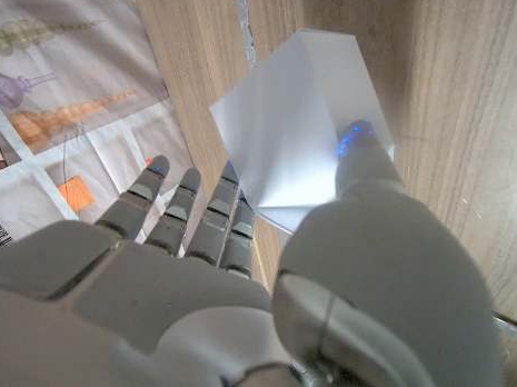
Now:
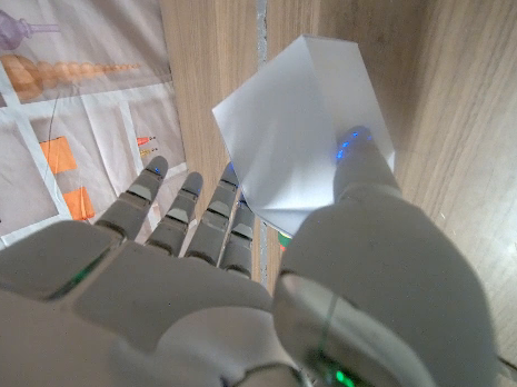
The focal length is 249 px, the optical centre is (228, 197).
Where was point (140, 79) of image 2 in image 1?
[139, 103]
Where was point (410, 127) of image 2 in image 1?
[417, 115]
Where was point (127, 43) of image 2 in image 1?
[120, 72]
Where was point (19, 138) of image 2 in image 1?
[38, 186]
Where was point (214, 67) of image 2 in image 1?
[207, 79]
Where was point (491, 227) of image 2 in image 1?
out of view
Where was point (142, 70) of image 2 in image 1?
[139, 95]
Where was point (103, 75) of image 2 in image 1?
[103, 108]
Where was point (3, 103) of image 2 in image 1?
[18, 159]
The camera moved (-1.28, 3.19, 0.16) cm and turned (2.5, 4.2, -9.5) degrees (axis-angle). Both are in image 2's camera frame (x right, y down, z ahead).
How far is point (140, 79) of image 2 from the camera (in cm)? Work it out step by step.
In image 1: (139, 103)
Lens distortion: small, but non-square pixels can throw off triangulation
Depth ≈ 47.6 cm
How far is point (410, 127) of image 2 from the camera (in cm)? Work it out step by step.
In image 1: (417, 115)
Lens distortion: small, but non-square pixels can throw off triangulation
Depth ≈ 23.9 cm
